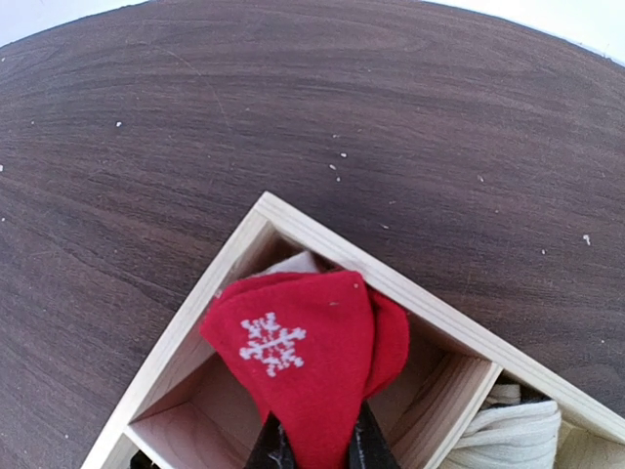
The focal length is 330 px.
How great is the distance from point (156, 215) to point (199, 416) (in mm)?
100

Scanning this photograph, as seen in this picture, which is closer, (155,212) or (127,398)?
(127,398)

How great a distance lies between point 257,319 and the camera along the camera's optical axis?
7.9cm

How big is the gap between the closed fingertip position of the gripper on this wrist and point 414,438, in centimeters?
3.4

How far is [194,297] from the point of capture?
95 mm

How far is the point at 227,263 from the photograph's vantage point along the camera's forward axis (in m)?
0.097

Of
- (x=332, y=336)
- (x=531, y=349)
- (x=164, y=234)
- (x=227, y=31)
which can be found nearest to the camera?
(x=332, y=336)

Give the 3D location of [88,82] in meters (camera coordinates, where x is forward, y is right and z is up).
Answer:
(0.196, -0.177, 0.116)

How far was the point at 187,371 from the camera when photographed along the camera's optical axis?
0.108 m

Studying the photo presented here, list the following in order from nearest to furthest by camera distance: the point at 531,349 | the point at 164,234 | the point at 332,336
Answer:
the point at 332,336 < the point at 531,349 < the point at 164,234

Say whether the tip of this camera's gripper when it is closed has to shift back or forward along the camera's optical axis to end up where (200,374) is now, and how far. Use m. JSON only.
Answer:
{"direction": "forward", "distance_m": 0.030}

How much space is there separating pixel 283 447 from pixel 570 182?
18.4 centimetres

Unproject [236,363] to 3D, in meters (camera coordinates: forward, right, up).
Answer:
(0.077, -0.020, -0.033)

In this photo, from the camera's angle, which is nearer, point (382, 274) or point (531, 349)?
point (382, 274)

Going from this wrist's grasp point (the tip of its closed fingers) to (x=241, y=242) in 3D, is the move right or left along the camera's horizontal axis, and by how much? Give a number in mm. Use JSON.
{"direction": "left", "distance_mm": 24}

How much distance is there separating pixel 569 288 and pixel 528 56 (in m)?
0.154

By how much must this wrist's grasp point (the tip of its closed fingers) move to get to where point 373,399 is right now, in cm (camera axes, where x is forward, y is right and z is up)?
(3.2, 2.2, -1.4)

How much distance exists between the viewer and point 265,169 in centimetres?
15.9

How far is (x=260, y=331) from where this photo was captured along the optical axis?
7.7cm

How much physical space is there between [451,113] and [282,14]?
0.436ft

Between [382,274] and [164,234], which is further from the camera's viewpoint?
[164,234]

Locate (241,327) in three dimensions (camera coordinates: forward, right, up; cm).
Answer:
(7.7, -1.8, -2.3)

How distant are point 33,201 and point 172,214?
0.124m

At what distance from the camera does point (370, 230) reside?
0.146 metres

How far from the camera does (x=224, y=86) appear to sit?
0.177 meters

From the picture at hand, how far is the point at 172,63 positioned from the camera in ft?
0.621

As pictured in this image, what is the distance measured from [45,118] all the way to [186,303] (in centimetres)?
23.2
